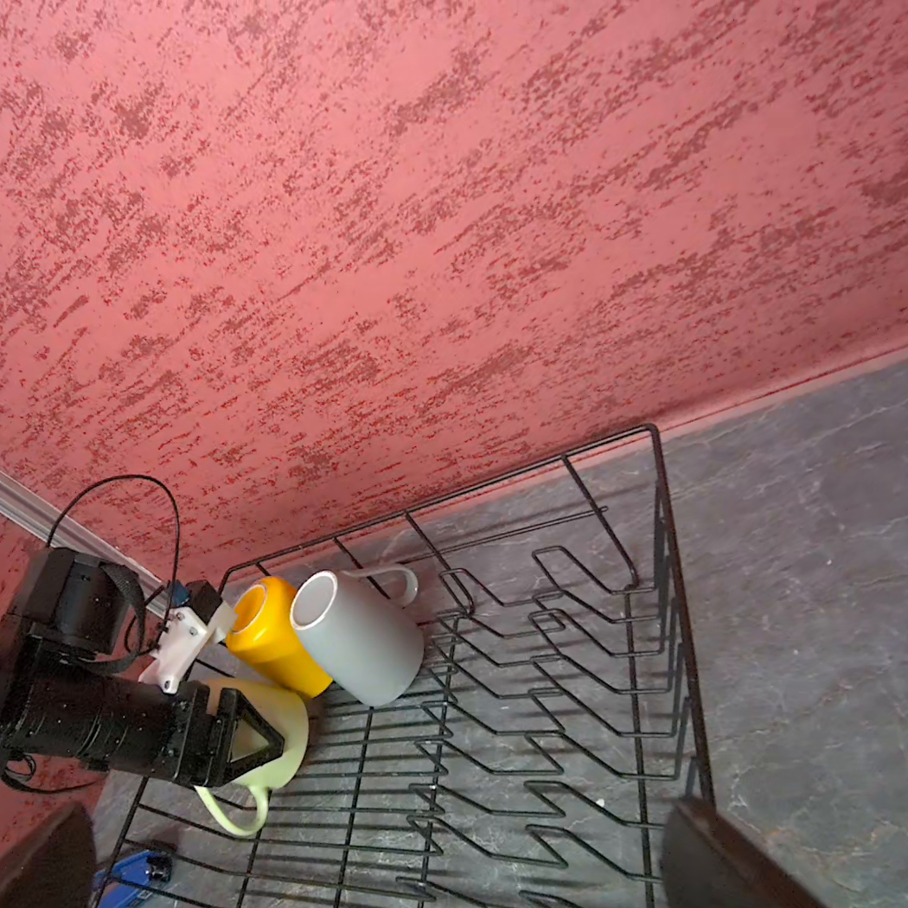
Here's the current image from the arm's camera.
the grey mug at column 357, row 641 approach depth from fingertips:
312 millimetres
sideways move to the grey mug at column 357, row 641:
left 5 millimetres
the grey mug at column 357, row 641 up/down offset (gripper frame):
down 218 millimetres
